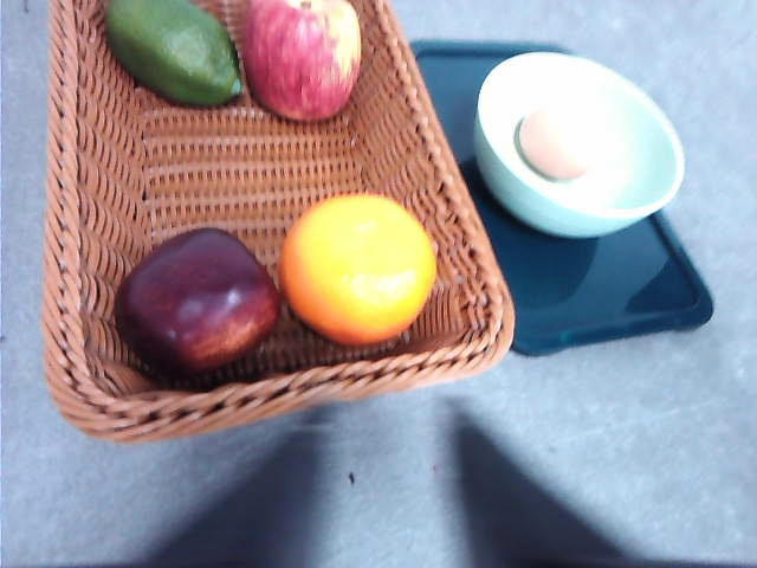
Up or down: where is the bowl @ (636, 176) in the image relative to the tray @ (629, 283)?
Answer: Up
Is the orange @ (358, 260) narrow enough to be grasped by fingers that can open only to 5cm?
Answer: No
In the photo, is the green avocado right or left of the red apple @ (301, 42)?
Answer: Left
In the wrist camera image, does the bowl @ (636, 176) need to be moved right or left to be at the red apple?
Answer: Left
